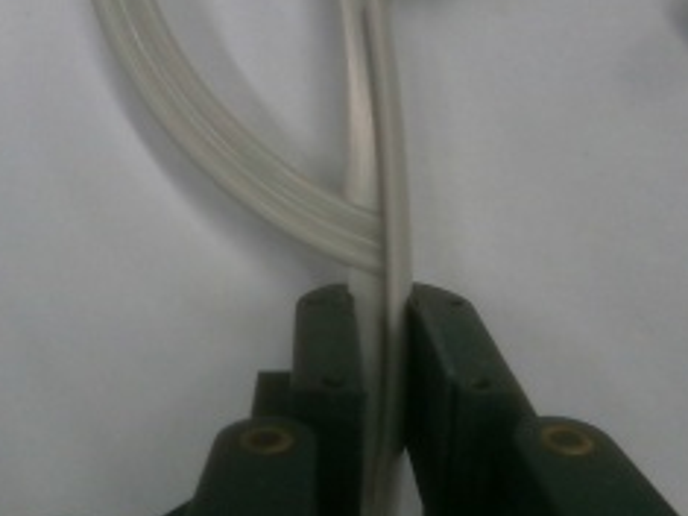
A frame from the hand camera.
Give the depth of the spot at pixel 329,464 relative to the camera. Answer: about 7.0 cm
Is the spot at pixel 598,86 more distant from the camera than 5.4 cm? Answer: yes
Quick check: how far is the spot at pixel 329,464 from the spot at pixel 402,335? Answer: about 2.7 cm
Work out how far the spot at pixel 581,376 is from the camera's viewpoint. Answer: about 11.7 cm
